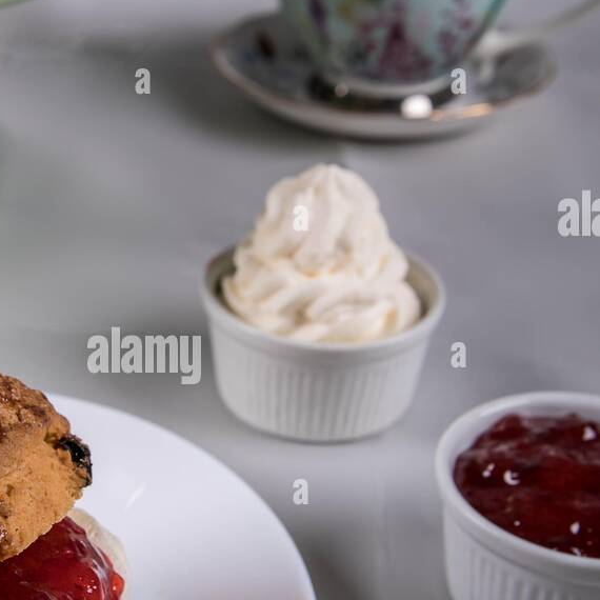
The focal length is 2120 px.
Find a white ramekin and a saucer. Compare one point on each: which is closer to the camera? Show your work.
White ramekin: at (317, 367), depth ≈ 64.4 cm
Saucer: at (366, 116), depth ≈ 82.1 cm
Depths: 64.4 < 82.1
Answer: white ramekin
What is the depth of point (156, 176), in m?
0.828
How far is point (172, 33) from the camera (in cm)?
96.0
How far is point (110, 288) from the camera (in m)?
0.747
